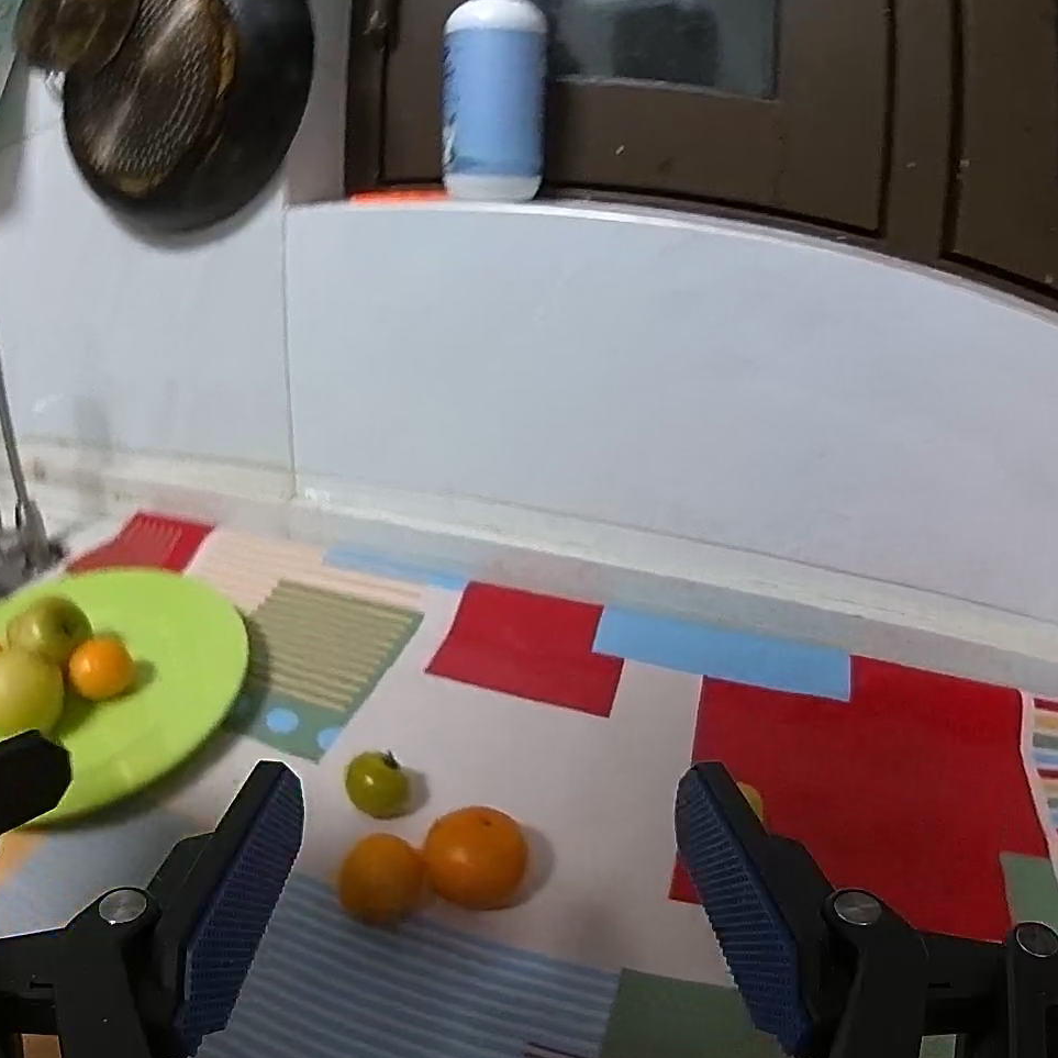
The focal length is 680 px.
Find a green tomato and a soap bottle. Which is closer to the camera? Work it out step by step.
Green tomato: pixel (377, 781), depth: about 28.0 cm
Soap bottle: pixel (493, 85), depth: about 31.2 cm
Compare the depths: 28.0 < 31.2
Closer to the camera: green tomato
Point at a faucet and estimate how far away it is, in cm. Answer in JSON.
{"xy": [7, 432], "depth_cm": 42.7}
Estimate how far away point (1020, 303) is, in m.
0.285
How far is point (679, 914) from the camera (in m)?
0.249
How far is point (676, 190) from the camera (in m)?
0.365
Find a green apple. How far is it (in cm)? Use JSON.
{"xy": [47, 626], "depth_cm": 32.0}
